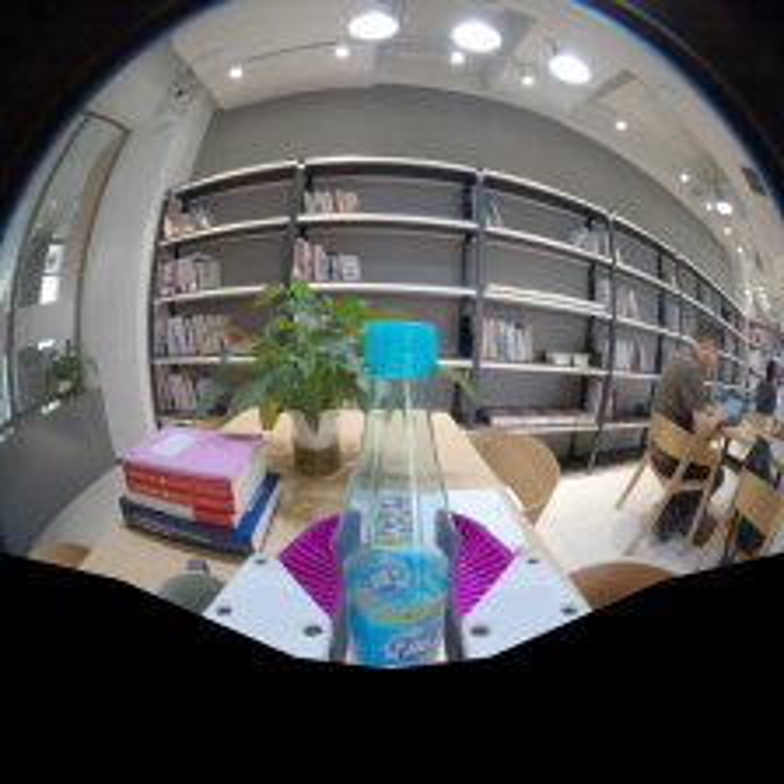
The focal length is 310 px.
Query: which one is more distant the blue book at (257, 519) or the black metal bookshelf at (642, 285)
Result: black metal bookshelf
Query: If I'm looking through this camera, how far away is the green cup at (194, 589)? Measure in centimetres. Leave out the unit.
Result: 18.4
